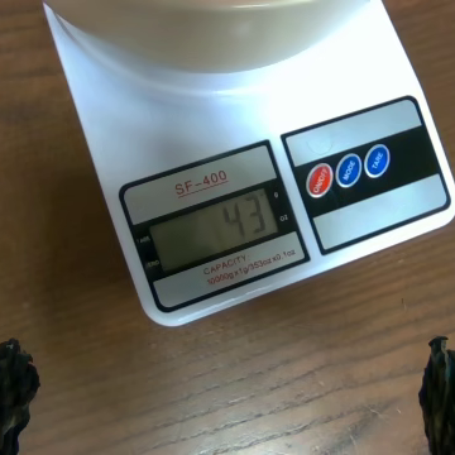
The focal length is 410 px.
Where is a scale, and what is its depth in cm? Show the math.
Location: (204, 127)
Edge pixels: (96, 171), (409, 66)
Size in the image = √((409 − 96)² + (171 − 66)²) = 330 px
Actual size ≈ 14.6 cm
Distance = focal length × actual size ÷ size in the image = 410 × 14.6 ÷ 330 = 18.1 cm
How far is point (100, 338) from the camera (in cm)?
17.6
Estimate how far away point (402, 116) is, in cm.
18.4
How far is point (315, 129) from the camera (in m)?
0.178
